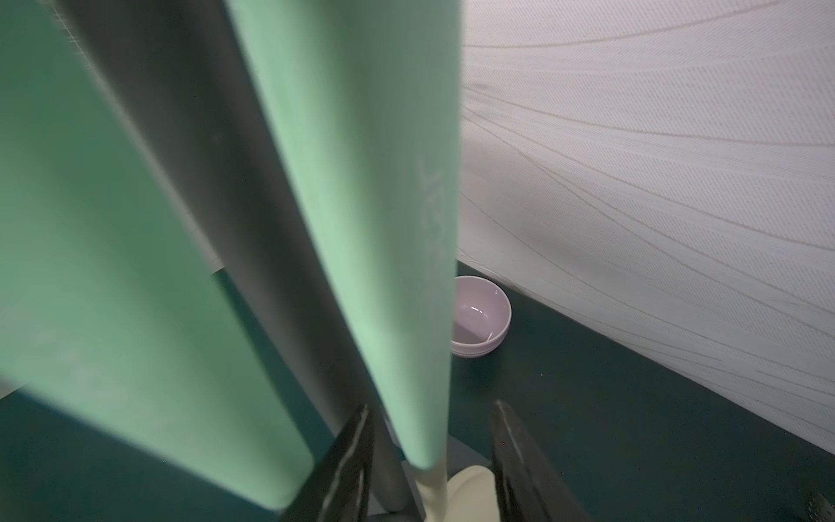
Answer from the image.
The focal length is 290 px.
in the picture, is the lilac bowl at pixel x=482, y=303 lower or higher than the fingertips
higher
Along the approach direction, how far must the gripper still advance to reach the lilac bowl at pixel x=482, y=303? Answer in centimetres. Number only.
31.6
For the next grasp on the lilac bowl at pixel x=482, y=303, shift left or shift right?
right
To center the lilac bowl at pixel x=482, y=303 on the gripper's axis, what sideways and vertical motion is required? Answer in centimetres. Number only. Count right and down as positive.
8.6, 18.0
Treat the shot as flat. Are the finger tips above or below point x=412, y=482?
above
